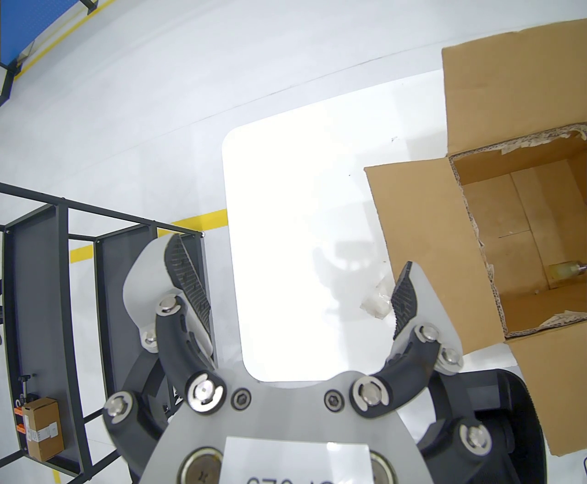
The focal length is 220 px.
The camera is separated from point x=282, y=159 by 499 millimeters.
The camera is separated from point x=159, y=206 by 1349 millimeters.
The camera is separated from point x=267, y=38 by 1295 millimeters.
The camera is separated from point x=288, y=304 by 462 millimeters.
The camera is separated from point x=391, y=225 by 240 millimeters.
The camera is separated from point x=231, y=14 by 1384 millimeters.
